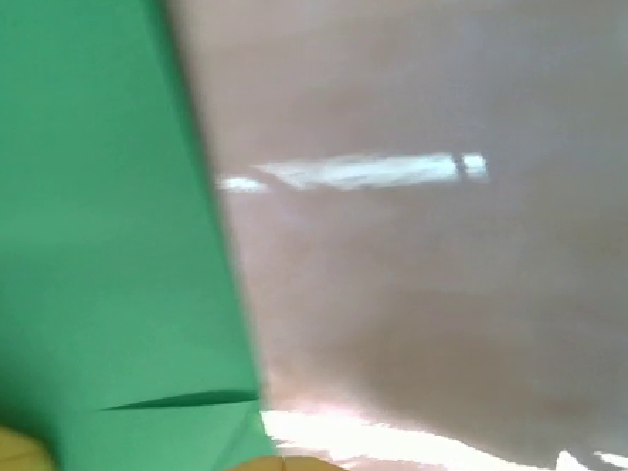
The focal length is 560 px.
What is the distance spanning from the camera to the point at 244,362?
0.364ft

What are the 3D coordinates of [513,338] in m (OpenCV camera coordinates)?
(0.032, 0.017, 0.091)

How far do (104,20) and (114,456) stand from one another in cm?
9.8

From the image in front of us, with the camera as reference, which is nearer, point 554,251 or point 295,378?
point 554,251

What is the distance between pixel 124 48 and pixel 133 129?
0.01 meters

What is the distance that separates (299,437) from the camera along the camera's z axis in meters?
0.11

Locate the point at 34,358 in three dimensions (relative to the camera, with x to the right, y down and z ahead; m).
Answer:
(-0.069, 0.030, 0.133)

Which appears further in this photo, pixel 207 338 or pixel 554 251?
pixel 207 338

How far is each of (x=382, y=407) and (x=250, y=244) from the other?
0.04 metres

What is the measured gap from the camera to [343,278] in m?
0.10

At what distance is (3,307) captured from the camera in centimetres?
13.4

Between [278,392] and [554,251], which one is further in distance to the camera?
[278,392]

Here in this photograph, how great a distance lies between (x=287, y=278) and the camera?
10.3 centimetres

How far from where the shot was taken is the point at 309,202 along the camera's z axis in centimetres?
9.9

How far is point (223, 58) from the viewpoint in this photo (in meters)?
0.10

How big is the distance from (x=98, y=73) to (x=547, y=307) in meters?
0.09

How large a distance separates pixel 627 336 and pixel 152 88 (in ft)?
0.30

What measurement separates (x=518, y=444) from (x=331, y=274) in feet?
0.14

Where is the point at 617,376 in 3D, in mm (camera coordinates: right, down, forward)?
(47, 22, 86)

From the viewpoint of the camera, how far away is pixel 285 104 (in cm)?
9.6

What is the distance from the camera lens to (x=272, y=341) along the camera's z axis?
0.353 ft
